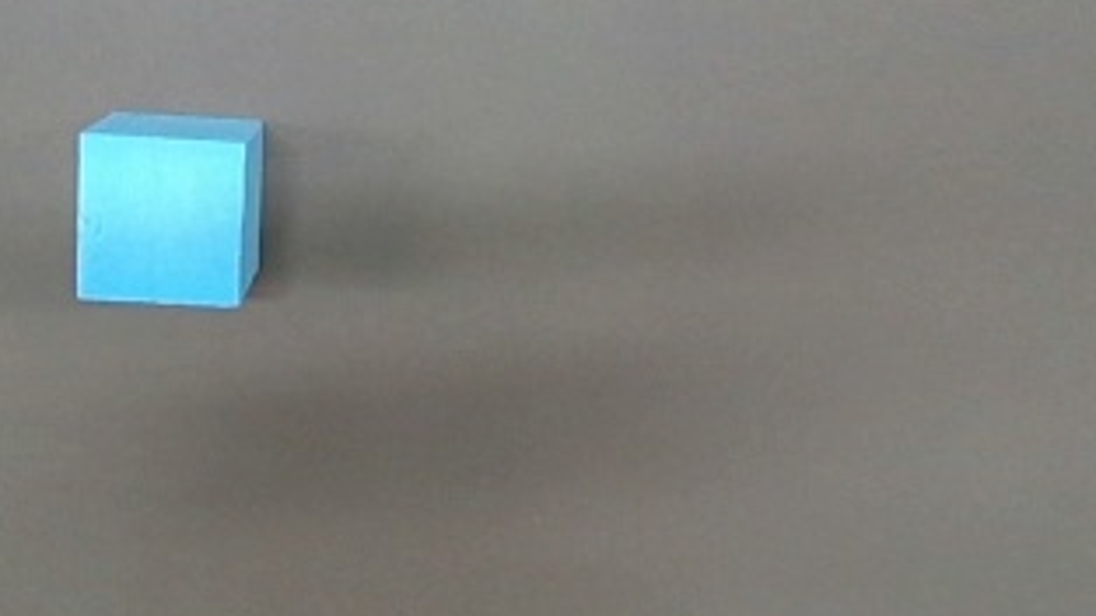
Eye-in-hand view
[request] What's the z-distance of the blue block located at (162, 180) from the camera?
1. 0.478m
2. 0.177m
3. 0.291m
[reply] 1
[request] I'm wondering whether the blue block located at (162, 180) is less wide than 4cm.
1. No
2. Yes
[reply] 1
